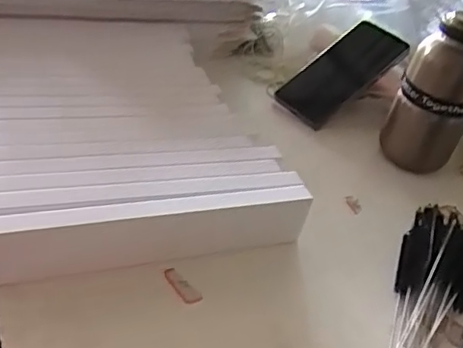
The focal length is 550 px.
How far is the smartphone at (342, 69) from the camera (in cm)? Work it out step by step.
Edge pixels: (293, 113), (390, 32)
Actual size across the line of sight: about 15.7 cm
Apparent size = sqrt((390 - 293)^2 + (113 - 32)^2) = 126 px
Distance from the camera = focal length * actual size / apparent size = 550 * 15.7 / 126 = 68.5 cm
